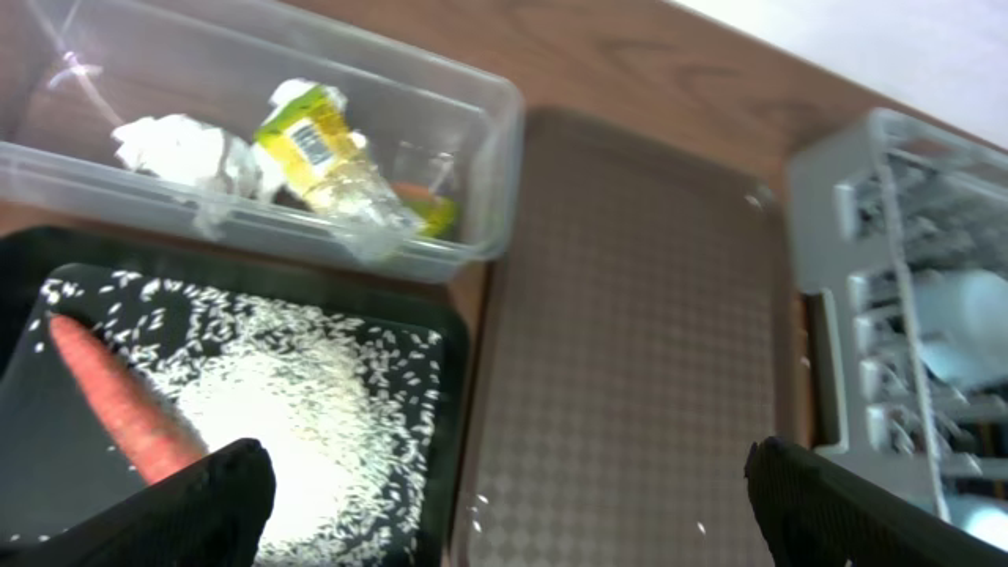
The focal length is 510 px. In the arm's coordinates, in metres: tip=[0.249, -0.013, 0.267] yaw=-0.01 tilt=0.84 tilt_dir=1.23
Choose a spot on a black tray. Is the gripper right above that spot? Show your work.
Black tray: at (40, 251)
Spot straight below the gripper: (361, 458)
Gap right in the image ≈ -0.201 m
Gap up in the image ≈ 0.116 m
Image right, in the arm's axes = (cos(yaw), sin(yaw)) = (cos(-0.01), sin(-0.01)) = (1.000, -0.010)
Image up, in the arm's axes = (-sin(yaw), cos(yaw)) = (0.010, 1.000)
Move = gap right · image right + gap up · image up = -0.201 · (1.000, -0.010) + 0.116 · (0.010, 1.000) = (-0.200, 0.118) m
Target = tip + move = (0.249, -0.013) + (-0.200, 0.118) = (0.049, 0.105) m
Distance to move = √((-0.200)² + 0.118²) = 0.232 m
Lined up (within 0.02 m)? 0.232 ≥ 0.02, so no
